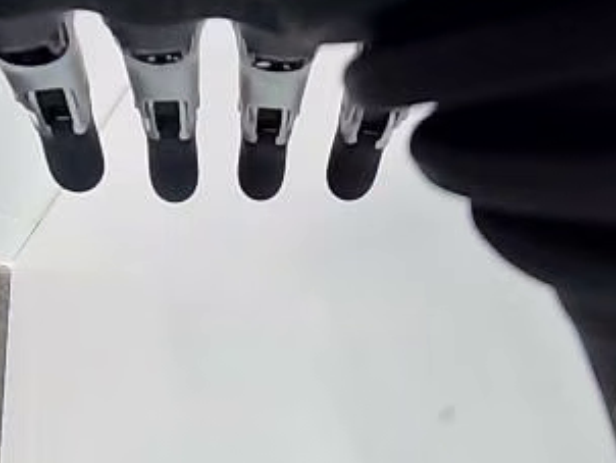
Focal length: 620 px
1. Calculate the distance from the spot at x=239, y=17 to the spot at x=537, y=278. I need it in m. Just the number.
0.051
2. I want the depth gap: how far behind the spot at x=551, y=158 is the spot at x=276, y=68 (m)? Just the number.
0.078
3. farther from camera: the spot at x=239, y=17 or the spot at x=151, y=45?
spot at x=151, y=45
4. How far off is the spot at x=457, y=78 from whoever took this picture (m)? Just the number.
0.061
